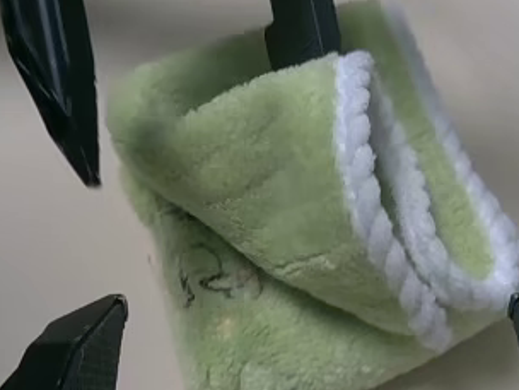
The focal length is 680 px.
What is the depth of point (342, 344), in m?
0.214
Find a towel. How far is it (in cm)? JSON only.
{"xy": [417, 250], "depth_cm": 19.1}
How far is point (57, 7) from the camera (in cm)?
18.0
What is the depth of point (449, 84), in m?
0.273
